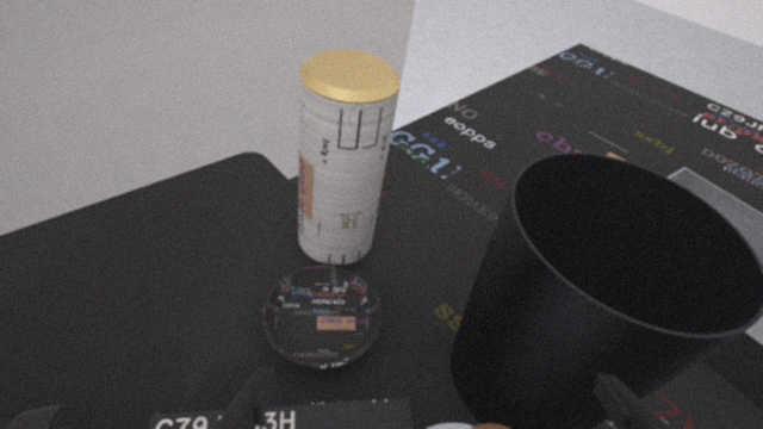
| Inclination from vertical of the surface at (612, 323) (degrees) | 1 |
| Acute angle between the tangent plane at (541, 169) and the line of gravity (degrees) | 1 |
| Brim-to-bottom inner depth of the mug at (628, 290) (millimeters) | 125 |
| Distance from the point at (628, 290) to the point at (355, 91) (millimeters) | 179 |
